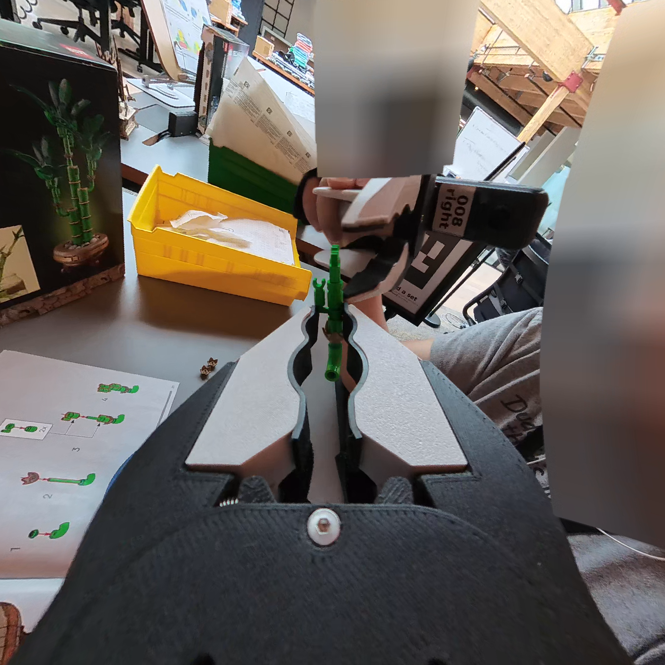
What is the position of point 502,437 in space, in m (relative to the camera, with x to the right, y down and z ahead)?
(0.043, 0.026, 0.070)

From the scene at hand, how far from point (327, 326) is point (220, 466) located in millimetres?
91

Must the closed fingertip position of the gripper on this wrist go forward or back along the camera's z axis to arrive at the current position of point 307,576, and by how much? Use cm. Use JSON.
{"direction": "back", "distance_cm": 10.8}

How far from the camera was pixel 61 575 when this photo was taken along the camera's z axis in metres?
0.22

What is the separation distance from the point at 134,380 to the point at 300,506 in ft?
1.23

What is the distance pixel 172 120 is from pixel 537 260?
5.755 feet

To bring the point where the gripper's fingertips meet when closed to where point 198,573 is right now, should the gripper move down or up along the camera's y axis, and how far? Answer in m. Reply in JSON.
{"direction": "down", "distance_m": 0.053}

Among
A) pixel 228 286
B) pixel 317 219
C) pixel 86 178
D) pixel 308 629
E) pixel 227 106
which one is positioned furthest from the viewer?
pixel 227 106

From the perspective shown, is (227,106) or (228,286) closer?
(228,286)

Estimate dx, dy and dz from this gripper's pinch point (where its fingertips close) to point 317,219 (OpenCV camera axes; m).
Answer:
(-0.012, -0.077, 0.073)

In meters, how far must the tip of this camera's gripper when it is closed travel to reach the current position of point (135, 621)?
0.13

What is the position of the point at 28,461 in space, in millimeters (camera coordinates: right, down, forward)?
(-277, 118, 254)

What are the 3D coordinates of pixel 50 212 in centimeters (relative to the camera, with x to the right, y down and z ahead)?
(-29.9, -12.7, 29.5)

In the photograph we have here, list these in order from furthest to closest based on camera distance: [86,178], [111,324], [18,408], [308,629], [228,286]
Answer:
1. [228,286]
2. [111,324]
3. [86,178]
4. [18,408]
5. [308,629]

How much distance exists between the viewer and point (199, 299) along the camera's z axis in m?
0.48

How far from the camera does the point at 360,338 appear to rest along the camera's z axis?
10.6cm

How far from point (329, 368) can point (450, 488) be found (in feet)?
0.31

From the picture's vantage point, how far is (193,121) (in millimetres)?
874

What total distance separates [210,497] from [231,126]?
0.79 meters

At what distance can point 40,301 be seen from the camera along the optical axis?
336 millimetres

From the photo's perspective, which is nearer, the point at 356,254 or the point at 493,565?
the point at 493,565

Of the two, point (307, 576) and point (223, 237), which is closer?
point (307, 576)

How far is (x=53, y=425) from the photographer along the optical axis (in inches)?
10.99

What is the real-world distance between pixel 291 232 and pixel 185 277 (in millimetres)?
281

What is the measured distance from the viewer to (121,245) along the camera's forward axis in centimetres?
40.0

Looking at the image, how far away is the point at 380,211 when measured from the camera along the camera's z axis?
137 mm

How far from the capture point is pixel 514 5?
14.807 feet
